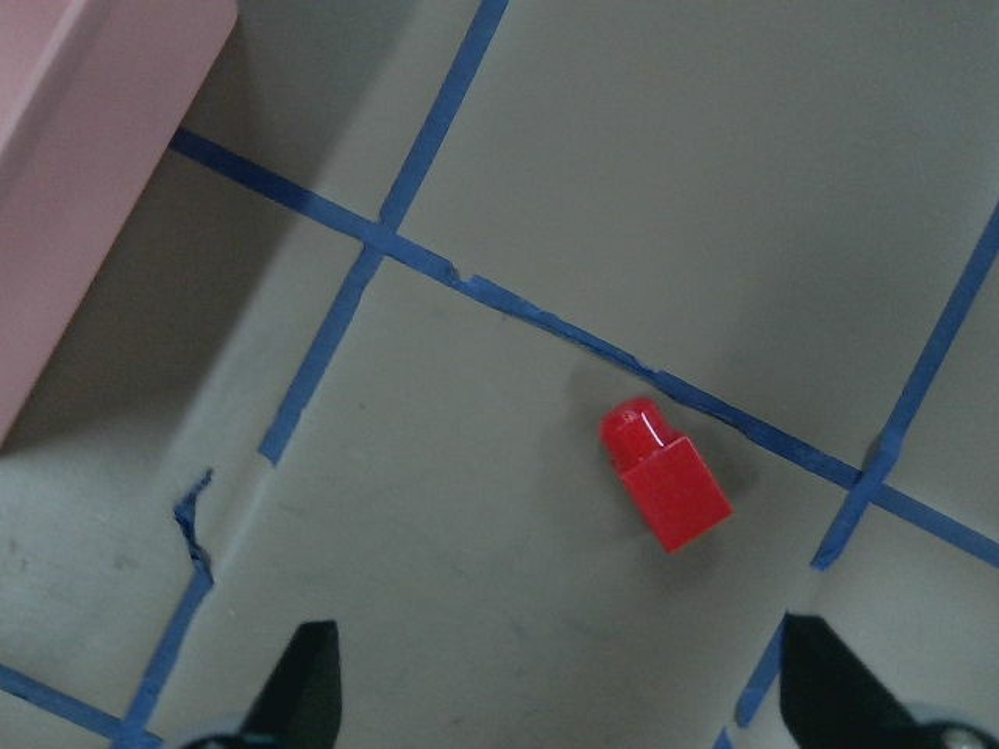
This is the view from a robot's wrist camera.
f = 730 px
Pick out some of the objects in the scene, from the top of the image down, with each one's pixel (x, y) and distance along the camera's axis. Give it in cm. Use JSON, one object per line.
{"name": "pink plastic bin", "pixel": [92, 92], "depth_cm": 22.0}
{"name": "red block", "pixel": [673, 489], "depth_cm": 28.0}

